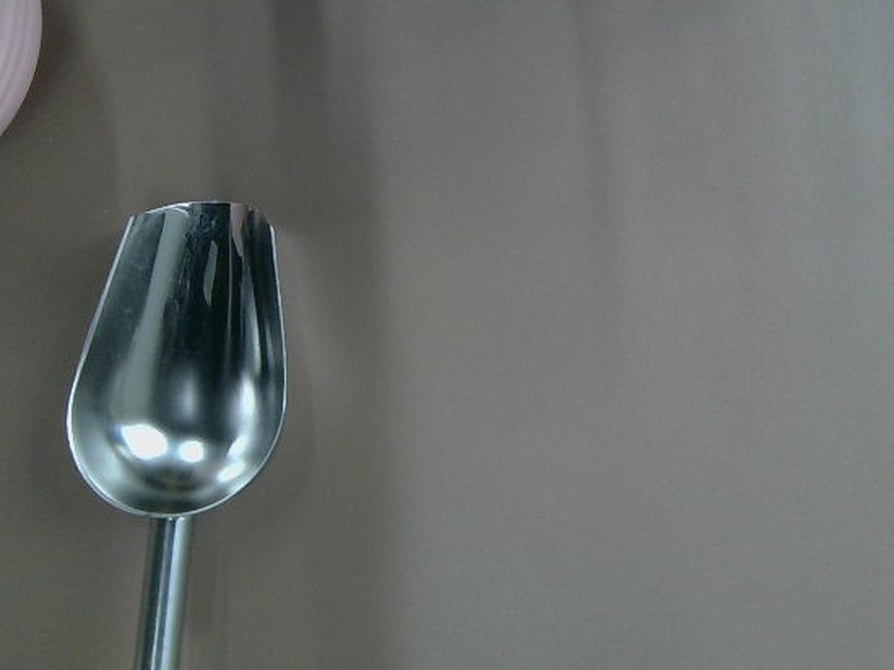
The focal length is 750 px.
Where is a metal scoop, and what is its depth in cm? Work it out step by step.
Position in the image: (181, 361)
Edges: (68, 401), (266, 459)
Span in the image = √((266 − 68)² + (459 − 401)²) = 206 px
Physical span ≈ 9.1 cm
Distance = focal length × physical span ÷ span in the image = 750 × 9.1 ÷ 206 = 33.1 cm
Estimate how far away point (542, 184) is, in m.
0.37
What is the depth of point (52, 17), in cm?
37.4
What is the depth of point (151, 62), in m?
0.37
